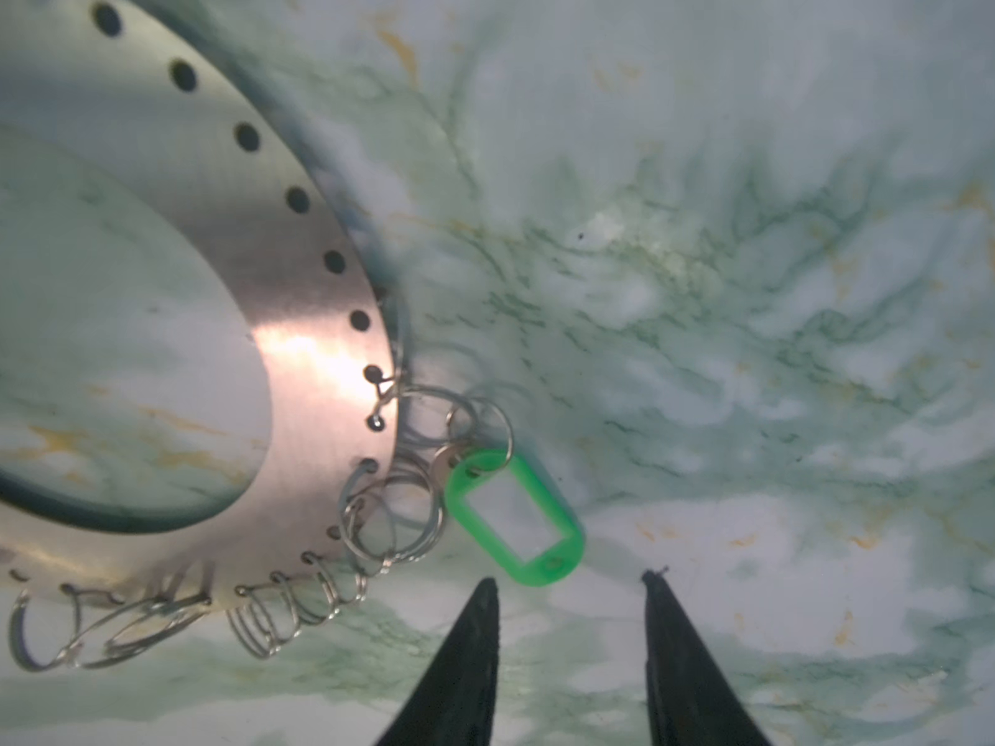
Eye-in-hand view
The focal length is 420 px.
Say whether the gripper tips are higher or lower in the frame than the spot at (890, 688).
Higher.
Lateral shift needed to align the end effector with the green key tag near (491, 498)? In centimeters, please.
Left by 1.9 centimeters.
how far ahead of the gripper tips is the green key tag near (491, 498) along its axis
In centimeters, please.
2.5 centimeters.
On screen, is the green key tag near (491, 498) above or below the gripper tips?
Above.
